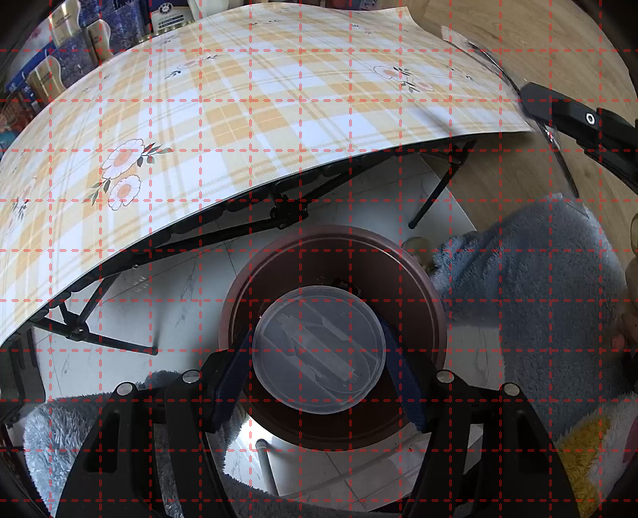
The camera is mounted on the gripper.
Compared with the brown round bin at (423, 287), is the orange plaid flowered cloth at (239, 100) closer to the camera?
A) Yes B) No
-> A
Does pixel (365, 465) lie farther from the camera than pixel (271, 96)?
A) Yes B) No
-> A
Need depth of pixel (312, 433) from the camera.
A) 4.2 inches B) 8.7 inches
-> B
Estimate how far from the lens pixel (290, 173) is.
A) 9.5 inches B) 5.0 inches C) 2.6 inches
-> B
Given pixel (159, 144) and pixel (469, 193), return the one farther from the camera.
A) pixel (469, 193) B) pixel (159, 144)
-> A
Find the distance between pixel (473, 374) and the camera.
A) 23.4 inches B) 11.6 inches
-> A
